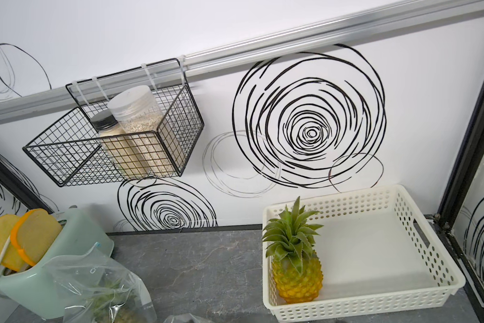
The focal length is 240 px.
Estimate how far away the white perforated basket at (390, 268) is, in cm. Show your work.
Physical size ≈ 26.6 cm
Opposite edges: (353, 191), (366, 314)
Apparent size = √((366 - 353)² + (314 - 191)²) = 124 px
Depth = focal length · physical size / apparent size = 240 · 26.6 / 124 = 51.5 cm
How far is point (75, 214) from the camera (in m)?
0.636
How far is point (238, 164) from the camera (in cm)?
59.9
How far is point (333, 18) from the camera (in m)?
0.376
